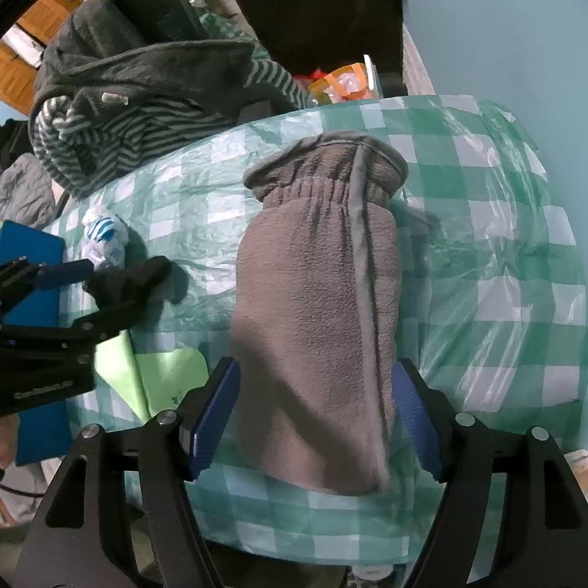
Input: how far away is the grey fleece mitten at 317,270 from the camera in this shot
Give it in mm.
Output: 128
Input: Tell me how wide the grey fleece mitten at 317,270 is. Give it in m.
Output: 0.082
